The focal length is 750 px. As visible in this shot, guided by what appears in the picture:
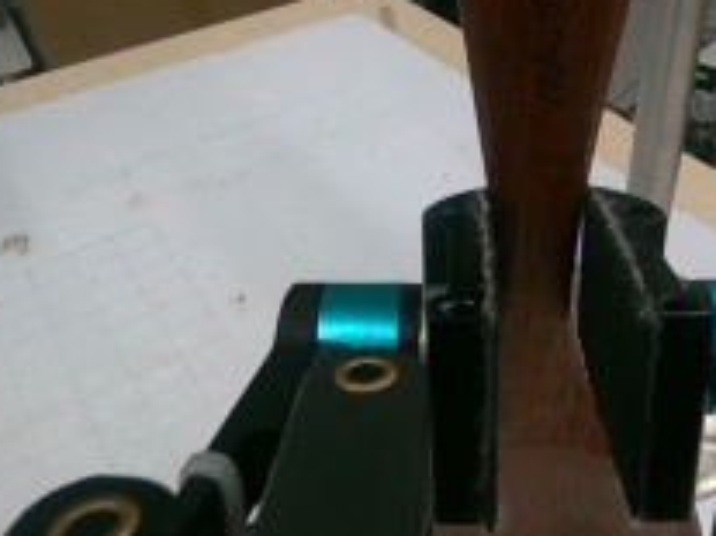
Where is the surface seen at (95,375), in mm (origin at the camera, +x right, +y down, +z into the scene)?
(-126, 52, 390)

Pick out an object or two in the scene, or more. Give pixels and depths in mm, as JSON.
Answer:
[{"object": "handle", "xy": [541, 333], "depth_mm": 106}]

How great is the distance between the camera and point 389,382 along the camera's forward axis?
67 millimetres

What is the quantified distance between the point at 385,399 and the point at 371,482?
1.0cm

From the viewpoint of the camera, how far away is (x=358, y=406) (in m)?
0.064

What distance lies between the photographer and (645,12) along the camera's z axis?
7.106ft

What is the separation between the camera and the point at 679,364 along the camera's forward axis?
7.1 cm

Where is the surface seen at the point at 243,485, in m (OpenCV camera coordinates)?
(-0.010, 0.019, 0.070)

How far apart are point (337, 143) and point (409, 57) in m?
0.142

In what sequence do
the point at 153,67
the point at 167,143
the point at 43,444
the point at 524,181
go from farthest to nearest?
the point at 153,67 → the point at 167,143 → the point at 43,444 → the point at 524,181

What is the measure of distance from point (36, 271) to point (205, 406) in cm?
15.8

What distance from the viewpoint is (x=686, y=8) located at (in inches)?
9.00

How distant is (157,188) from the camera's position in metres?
0.510

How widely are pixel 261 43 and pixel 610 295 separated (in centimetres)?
63.1

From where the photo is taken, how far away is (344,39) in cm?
66.4

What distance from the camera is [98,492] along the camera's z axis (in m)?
0.061

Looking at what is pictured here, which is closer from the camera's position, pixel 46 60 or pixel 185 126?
pixel 185 126
